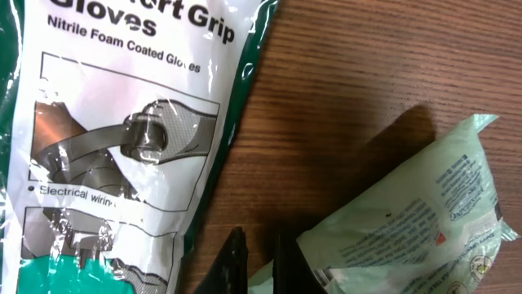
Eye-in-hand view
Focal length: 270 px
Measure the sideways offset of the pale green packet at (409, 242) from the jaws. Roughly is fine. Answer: right: 6 cm
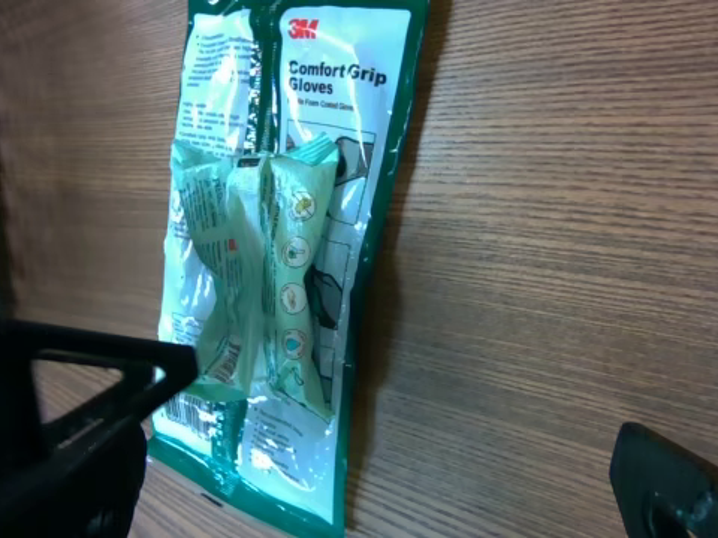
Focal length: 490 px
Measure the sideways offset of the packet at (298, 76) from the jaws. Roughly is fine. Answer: left: 4 cm
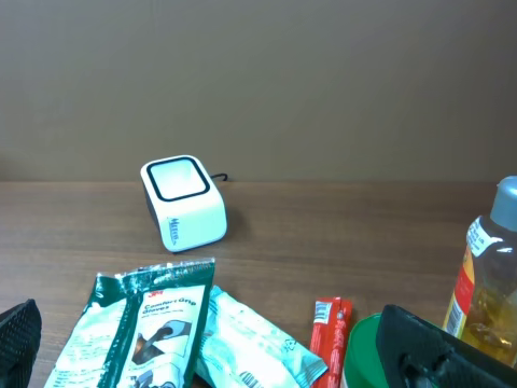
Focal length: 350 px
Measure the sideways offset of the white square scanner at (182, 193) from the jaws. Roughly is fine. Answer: left: 4 cm
